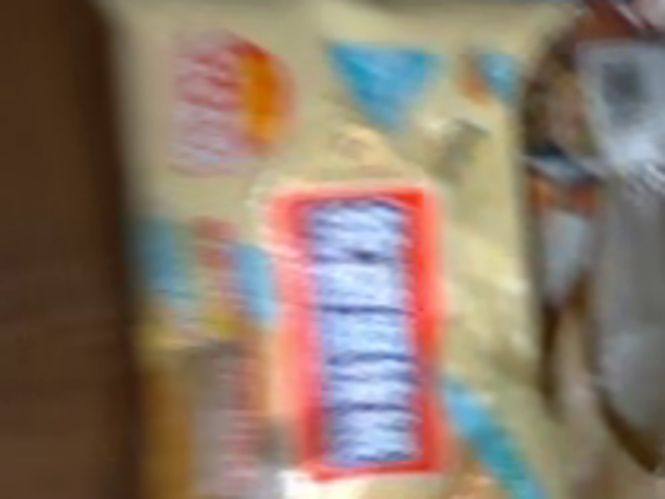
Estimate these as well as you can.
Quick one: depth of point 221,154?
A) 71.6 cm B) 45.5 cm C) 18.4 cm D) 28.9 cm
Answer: D
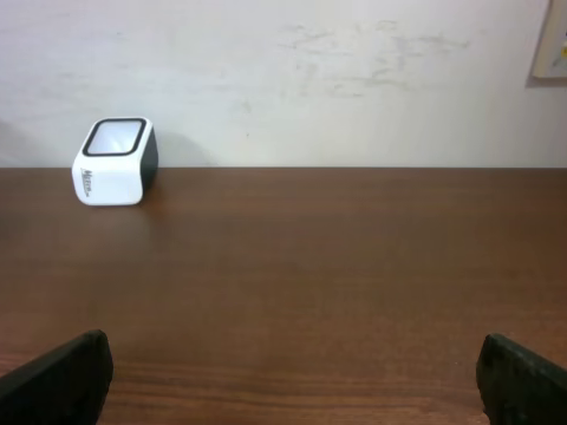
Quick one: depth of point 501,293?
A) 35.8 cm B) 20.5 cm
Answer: A
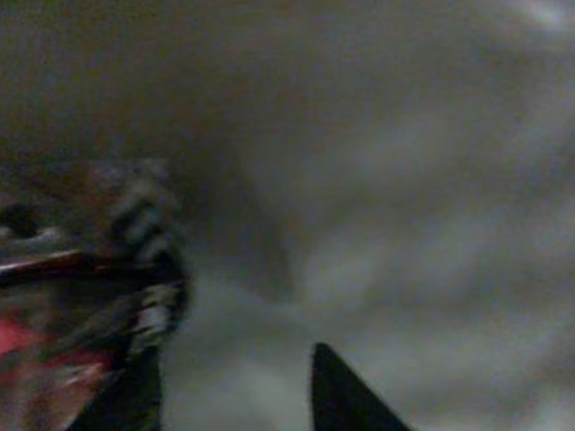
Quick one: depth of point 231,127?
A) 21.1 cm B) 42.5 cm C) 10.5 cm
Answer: C
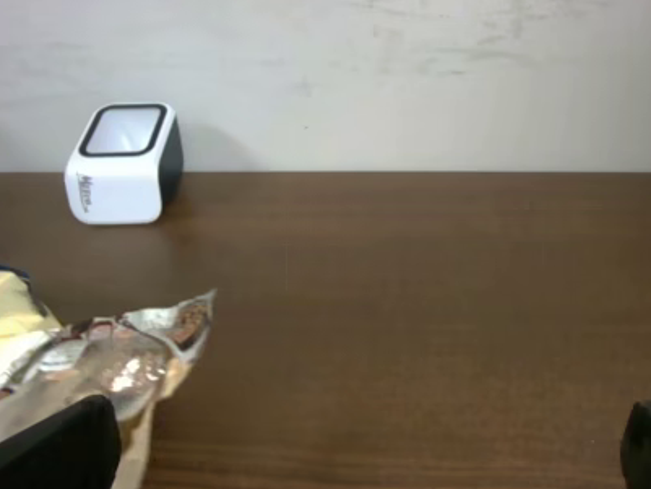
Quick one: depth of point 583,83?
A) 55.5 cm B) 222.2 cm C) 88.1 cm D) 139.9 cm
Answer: A
